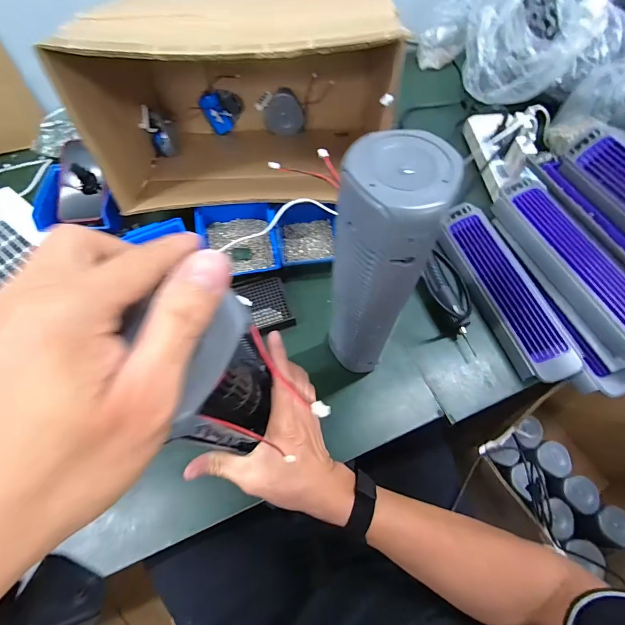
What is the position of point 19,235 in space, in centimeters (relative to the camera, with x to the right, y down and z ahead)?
(-51.8, -13.6, 60.5)

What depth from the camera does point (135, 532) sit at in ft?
1.33

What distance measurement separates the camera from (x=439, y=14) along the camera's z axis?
0.79 metres

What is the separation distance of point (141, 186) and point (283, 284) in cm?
29.4

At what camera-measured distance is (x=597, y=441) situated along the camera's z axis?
113.0 cm

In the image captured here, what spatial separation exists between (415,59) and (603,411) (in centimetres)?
115.2

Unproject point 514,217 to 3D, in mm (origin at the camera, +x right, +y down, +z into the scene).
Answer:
(315, -147, 533)

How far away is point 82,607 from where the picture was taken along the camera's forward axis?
0.15m

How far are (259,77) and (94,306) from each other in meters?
0.68

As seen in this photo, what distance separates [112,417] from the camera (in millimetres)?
124

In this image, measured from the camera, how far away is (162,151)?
2.090ft

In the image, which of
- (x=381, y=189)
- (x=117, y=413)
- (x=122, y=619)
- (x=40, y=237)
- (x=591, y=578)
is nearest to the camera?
(x=117, y=413)

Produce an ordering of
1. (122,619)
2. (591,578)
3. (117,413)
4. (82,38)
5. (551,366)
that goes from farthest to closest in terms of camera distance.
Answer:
(122,619) → (551,366) → (82,38) → (591,578) → (117,413)

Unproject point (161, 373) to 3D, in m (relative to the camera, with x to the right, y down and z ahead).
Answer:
(-0.059, 0.024, 0.134)

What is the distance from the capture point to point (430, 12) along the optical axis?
78.8 cm

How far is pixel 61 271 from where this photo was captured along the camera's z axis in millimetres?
145

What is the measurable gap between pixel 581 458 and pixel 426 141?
1448 millimetres

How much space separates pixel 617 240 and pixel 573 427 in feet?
3.29

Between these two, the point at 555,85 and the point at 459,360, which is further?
the point at 555,85

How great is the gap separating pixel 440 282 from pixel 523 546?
0.33 m

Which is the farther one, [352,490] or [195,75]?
[195,75]

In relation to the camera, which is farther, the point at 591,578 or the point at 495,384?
the point at 495,384

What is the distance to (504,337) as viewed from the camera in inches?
19.52
